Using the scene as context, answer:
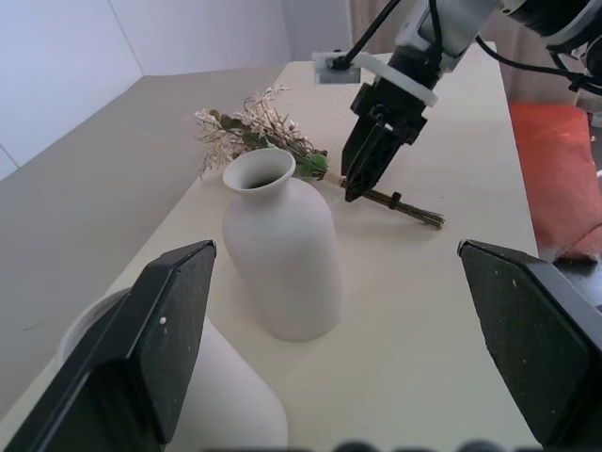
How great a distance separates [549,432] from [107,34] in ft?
3.21

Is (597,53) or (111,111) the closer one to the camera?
(597,53)

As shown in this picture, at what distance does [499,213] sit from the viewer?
0.34m

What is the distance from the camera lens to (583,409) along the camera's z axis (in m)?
0.06

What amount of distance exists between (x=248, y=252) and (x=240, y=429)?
0.316 feet

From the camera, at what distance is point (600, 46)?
304mm

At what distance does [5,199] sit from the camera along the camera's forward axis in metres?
0.56

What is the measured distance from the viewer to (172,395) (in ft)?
0.23

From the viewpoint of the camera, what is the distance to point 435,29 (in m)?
0.30

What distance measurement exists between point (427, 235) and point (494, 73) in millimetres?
371

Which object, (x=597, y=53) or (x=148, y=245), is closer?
(x=597, y=53)

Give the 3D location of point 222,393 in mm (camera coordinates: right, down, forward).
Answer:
(-38, 79, 177)

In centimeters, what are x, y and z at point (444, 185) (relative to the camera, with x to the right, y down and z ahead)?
(15.0, -4.5, 38.5)

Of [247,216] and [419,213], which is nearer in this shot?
[247,216]

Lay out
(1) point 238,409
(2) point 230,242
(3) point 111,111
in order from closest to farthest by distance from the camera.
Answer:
1. (1) point 238,409
2. (2) point 230,242
3. (3) point 111,111

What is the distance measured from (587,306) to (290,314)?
0.21 metres

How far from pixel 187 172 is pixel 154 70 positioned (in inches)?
22.25

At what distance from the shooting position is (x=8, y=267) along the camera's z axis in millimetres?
430

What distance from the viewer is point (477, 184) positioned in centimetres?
37.7

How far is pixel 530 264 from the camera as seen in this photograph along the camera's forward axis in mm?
75

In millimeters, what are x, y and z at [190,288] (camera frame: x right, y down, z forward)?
(-25, 14, 84)

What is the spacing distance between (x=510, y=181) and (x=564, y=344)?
0.36 meters

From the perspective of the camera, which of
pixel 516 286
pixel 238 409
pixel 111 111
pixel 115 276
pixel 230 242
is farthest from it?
pixel 111 111
